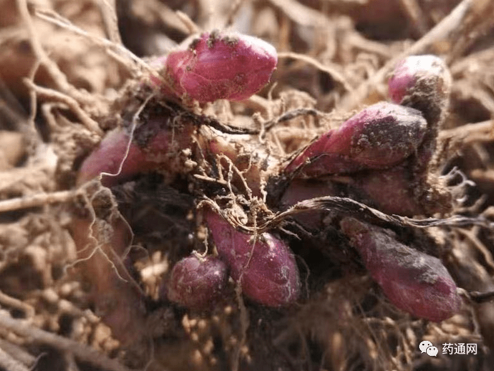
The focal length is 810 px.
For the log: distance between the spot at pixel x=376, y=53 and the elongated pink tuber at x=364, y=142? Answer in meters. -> Approx. 0.083 m.
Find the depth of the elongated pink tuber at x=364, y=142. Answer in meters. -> Approx. 0.163 m.
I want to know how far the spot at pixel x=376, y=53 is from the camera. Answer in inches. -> Approx. 9.4 in.
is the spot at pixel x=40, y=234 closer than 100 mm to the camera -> No.
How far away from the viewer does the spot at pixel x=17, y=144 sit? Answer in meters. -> Approx. 0.215 m.
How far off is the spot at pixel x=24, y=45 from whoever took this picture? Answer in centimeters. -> Approx. 21.9 cm.
